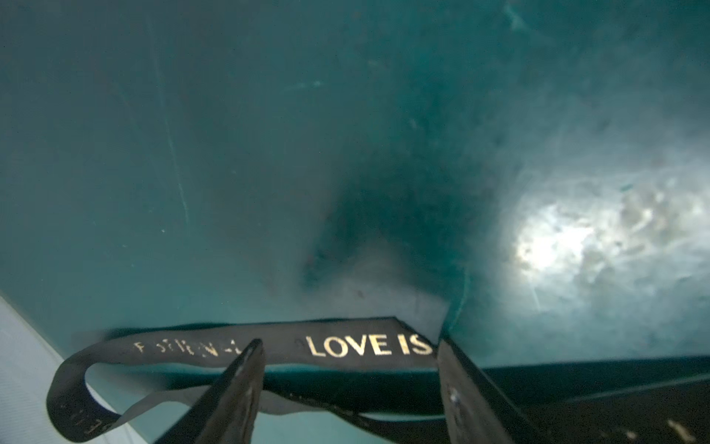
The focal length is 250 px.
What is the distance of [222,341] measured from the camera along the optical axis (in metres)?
0.131

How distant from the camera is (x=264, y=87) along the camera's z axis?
71mm

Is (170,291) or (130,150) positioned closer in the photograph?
(130,150)

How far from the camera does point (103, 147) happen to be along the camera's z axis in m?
0.098

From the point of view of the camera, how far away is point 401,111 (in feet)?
0.211

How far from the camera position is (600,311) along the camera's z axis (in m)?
0.072

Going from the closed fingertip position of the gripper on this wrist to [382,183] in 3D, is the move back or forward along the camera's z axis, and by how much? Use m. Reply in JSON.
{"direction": "back", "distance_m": 0.021}

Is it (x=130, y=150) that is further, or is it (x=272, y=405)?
(x=272, y=405)

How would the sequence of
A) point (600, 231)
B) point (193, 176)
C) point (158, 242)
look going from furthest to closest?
point (158, 242)
point (193, 176)
point (600, 231)

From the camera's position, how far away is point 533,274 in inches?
2.85

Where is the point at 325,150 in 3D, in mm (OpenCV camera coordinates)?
(-8, -18, 74)

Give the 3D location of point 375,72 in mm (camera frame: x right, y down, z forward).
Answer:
(6, -33, 62)

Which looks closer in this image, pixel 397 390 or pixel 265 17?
pixel 265 17

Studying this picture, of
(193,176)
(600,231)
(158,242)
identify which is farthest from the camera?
(158,242)

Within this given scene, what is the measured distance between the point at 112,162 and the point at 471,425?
157 millimetres

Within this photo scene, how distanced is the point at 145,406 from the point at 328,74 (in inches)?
9.47

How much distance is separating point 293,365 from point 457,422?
0.246 feet

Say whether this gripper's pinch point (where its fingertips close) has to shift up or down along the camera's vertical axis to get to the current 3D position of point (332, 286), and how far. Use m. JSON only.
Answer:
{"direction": "up", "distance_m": 0.025}

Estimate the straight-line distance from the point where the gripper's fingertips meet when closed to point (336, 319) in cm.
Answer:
1.5

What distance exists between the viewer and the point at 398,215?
0.076m

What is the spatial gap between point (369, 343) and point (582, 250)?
0.243 ft

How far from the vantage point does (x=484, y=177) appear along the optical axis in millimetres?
65

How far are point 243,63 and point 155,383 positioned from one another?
8.74 inches

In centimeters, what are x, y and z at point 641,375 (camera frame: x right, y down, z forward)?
(8.9, 4.6, 7.6)

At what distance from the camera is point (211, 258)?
10.8 centimetres

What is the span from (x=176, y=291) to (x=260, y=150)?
0.307 feet

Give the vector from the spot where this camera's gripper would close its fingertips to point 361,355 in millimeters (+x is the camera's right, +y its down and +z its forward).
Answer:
(5, 3, 8)
